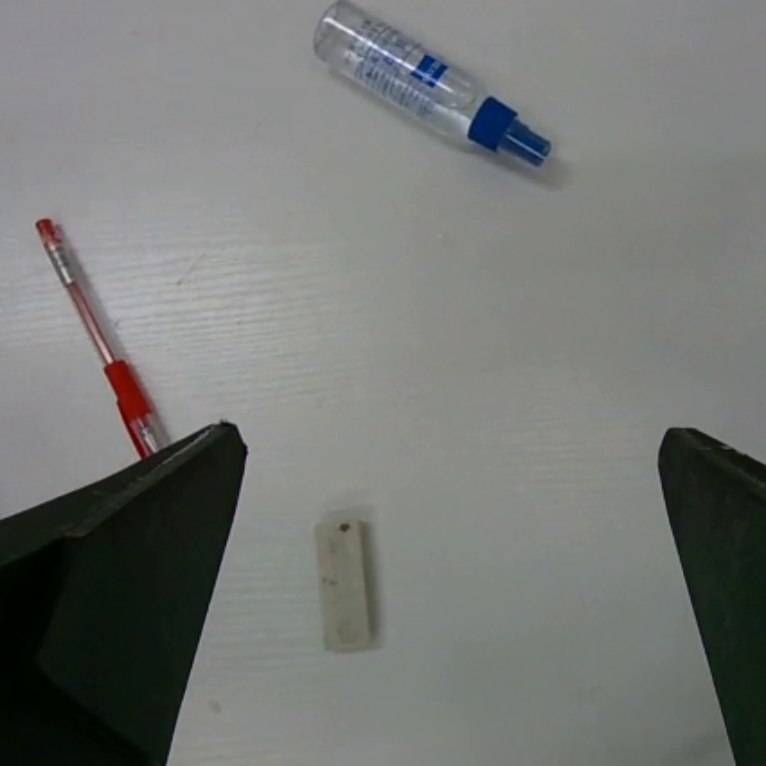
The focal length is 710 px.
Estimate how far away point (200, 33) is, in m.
0.369
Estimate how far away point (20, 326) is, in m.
0.338
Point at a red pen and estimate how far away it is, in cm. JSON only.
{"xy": [135, 409], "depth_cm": 32.6}
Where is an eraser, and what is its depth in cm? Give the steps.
Pixel: (347, 619)
Endpoints: (339, 522), (348, 651)
Size in the image = √((348 - 339)² + (651 - 522)²) = 129 px
Physical size ≈ 5.4 cm
Depth = focal length × physical size / size in the image = 710 × 5.4 / 129 = 29.7 cm
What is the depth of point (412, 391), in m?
0.332
